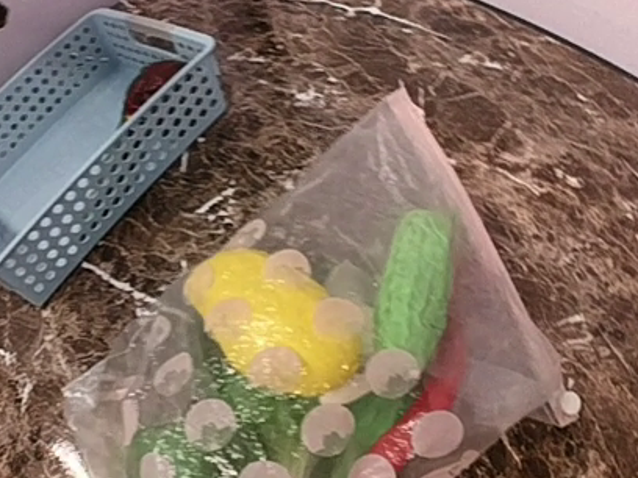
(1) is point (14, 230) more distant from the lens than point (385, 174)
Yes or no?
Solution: Yes.
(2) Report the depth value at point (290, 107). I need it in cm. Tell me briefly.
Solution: About 51.6 cm from the camera.
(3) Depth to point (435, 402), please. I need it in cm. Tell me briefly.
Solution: Somewhere near 25.3 cm.
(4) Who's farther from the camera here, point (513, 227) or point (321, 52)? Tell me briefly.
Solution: Point (321, 52), by depth.
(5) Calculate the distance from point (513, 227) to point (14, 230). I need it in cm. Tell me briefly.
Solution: 46.8 cm
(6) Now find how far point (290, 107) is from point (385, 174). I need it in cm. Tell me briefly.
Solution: Around 20.2 cm, point to point.
